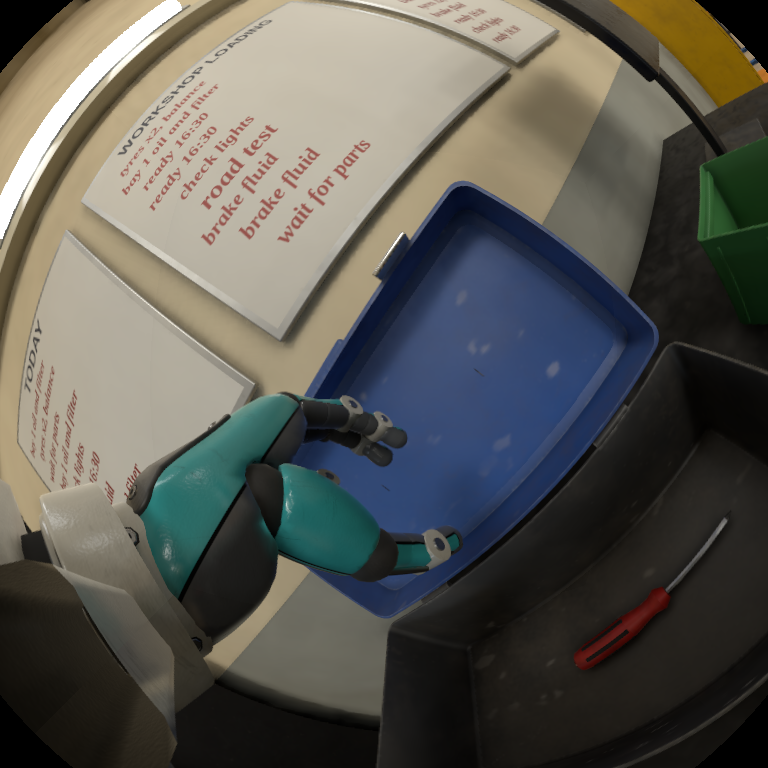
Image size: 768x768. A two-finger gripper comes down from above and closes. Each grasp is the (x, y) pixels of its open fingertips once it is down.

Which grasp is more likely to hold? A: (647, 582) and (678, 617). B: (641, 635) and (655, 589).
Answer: A

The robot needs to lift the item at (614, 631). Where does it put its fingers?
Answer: [[650, 585], [674, 615]]

